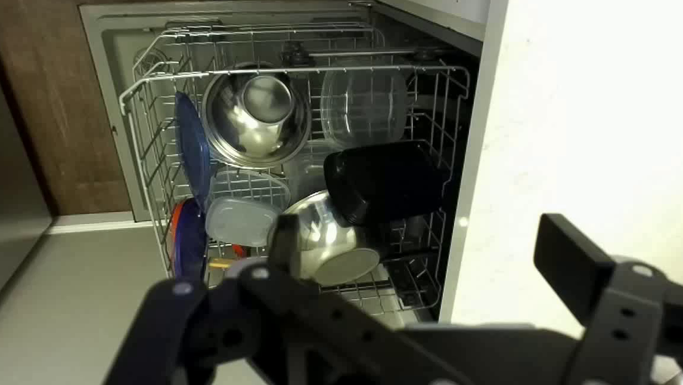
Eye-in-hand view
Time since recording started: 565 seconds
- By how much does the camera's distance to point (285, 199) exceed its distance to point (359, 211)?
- 135 millimetres behind.
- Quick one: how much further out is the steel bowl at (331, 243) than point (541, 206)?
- My estimate is 252 millimetres.
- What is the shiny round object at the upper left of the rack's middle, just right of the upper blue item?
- A metal bowl
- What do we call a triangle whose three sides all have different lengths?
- It is called a scalene triangle.
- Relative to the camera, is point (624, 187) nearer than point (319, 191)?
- Yes.
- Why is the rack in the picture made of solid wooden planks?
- It isn't; it's a wire rack.
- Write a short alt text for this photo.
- A robot gripper hovers over a pulled-out dishwasher rack holding metal bowls and plastic containers.
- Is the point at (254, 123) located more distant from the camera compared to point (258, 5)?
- No.
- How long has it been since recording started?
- 565 seconds
